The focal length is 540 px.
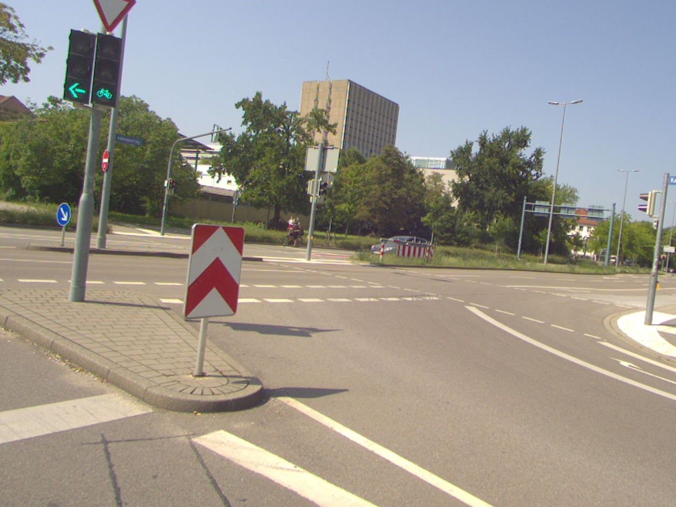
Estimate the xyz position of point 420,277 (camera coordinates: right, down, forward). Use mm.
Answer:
(2895, 821, 18366)

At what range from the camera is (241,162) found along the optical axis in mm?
46660

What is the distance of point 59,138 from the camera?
113 ft

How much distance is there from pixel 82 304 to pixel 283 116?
41.8 m

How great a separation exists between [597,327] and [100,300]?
31.6 ft

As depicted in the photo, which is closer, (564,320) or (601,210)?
(564,320)

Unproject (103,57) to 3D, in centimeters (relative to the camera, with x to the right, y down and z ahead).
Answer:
(-272, -222, 663)

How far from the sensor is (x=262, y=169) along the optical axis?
45774mm

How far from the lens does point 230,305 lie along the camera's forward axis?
4.81 m

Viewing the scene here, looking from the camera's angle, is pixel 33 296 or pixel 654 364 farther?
pixel 654 364

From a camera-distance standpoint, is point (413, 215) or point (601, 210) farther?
point (413, 215)

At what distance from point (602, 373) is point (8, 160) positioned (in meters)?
44.8

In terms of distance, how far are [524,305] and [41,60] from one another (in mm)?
59353

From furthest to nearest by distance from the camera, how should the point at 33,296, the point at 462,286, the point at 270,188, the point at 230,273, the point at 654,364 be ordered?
the point at 270,188 > the point at 462,286 > the point at 654,364 > the point at 33,296 > the point at 230,273

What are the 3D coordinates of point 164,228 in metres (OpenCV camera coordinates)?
(-9.72, -1.39, 31.74)

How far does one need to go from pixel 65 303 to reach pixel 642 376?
7.77 metres

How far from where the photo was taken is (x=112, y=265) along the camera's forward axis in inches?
495

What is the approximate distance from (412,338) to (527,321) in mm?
4099

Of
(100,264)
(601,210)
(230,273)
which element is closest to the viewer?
(230,273)

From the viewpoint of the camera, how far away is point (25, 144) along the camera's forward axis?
1397 inches

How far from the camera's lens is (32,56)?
56973 millimetres

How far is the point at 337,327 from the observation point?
26.7 feet

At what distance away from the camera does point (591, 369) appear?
24.4 ft
